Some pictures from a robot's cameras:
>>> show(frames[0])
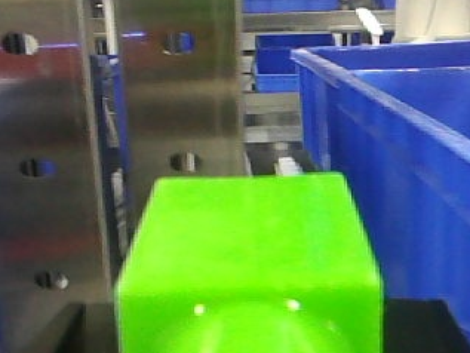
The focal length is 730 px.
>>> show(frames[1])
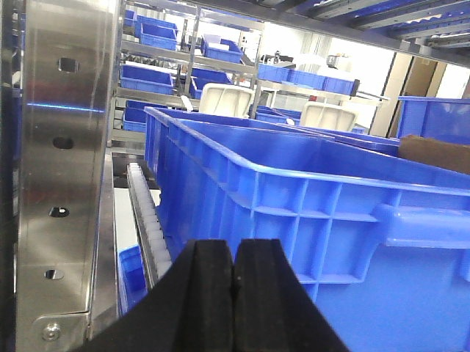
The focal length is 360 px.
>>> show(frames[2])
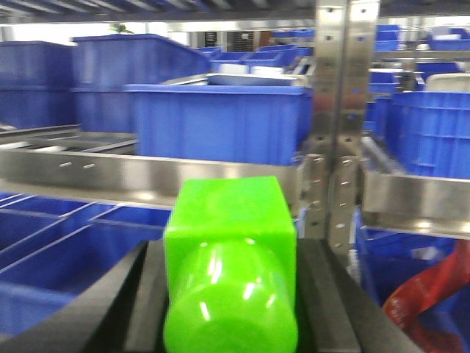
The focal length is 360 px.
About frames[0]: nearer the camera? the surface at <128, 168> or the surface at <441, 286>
The surface at <128, 168>.
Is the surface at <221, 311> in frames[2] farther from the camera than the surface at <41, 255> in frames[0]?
No.
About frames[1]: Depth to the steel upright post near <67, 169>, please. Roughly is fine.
Approximately 23 cm.
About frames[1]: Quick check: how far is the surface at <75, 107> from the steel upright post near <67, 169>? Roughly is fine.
Approximately 4 cm.
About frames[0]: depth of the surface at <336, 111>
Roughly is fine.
Approximately 61 cm.
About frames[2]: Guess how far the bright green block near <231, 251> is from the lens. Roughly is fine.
Approximately 9 cm.
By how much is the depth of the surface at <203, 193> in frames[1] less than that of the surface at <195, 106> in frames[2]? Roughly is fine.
41 cm.
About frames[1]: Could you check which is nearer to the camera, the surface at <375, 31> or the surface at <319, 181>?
The surface at <319, 181>.
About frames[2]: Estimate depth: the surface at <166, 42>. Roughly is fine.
Approximately 110 cm.
